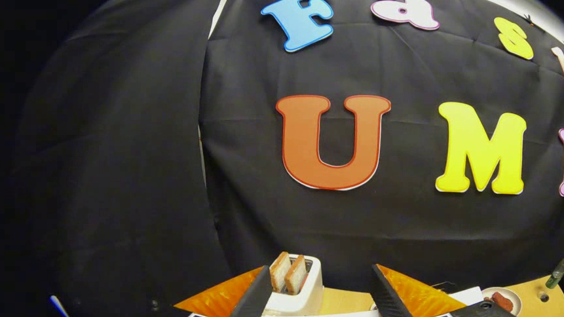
Q1. Along the viewing direction, how far away is the spot at column 274, row 213 in centimeters? Leave out the unit.
A1. 61.4

Q2. How far away from the viewer does the toaster at pixel column 311, row 292 sit in centimeters? Leave out the unit.
A2. 34.4

Q3. depth from camera for the spot at column 173, row 132
[centimeters] Leave out the unit.
A3. 56.3

Q4. Which object, the spot at column 439, row 176 or the spot at column 245, row 316, has more distance to the camera?
A4. spot at column 439, row 176

Q5. how far away is the spot at column 180, row 116 from the camera in this shot
[centimeters] Leave out the unit.
A5. 57.9

Q6. Quick one: depth of the spot at column 426, row 223 in centimeters? Leave out the unit.
A6. 44.4

Q7. How far into the scene is the spot at column 353, row 150, counting from the camera in centimeters? Leave out the unit.
A7. 52.8

